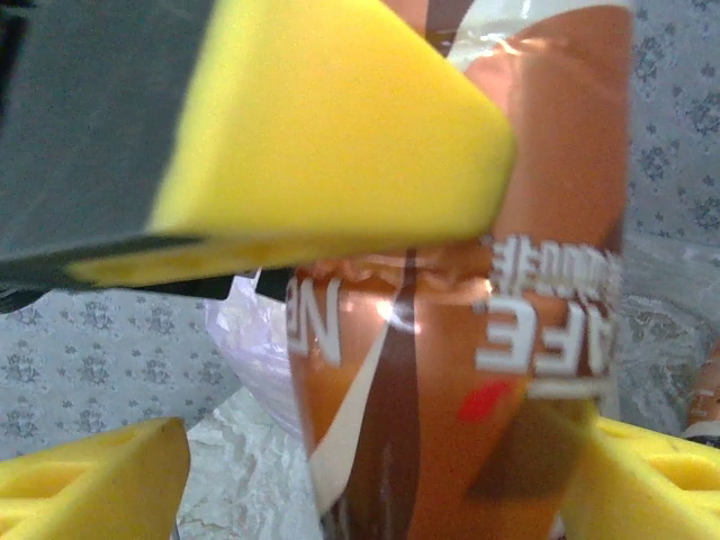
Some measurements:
### Is pixel x=704, y=303 or pixel x=216, y=466 the nearer one?
(1) pixel x=704, y=303
(2) pixel x=216, y=466
1

### Which one is closer to the lens, pixel x=97, y=321 or pixel x=178, y=464, in this image?
(1) pixel x=178, y=464
(2) pixel x=97, y=321
1

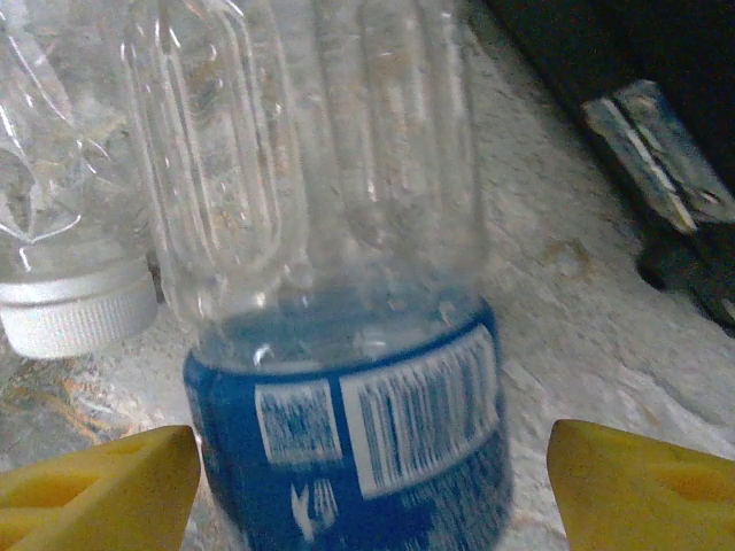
### Which one is closer to the lens, pixel x=708, y=207 or pixel x=427, y=188, in this image?
(1) pixel x=708, y=207
(2) pixel x=427, y=188
1

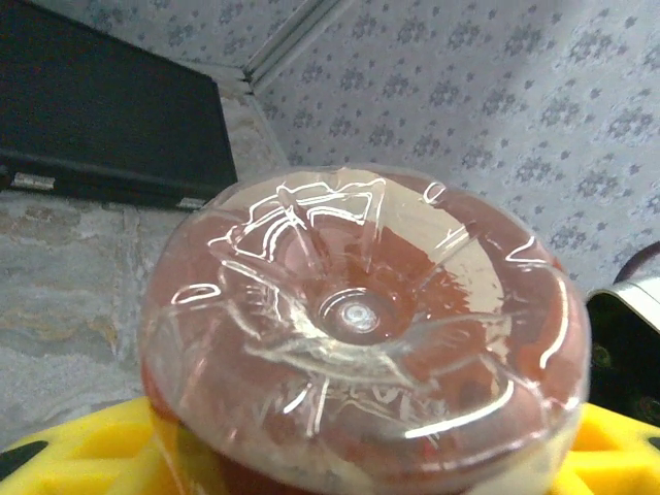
### Which one is closer to the lens, pixel x=130, y=218 or pixel x=468, y=322, in this image?
(1) pixel x=468, y=322
(2) pixel x=130, y=218
1

